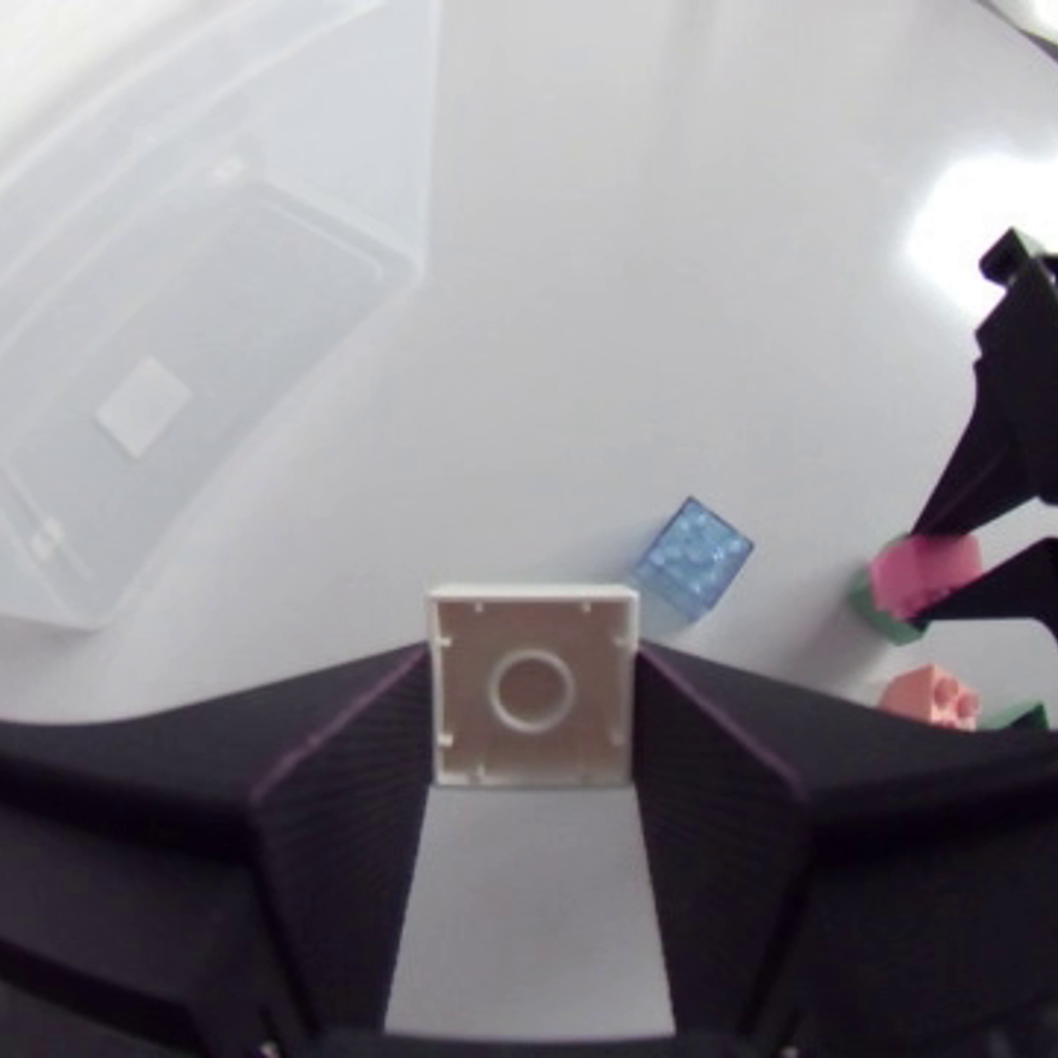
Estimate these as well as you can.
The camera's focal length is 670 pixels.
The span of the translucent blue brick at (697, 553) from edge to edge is 0.03m.
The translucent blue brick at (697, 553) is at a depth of 0.23m.
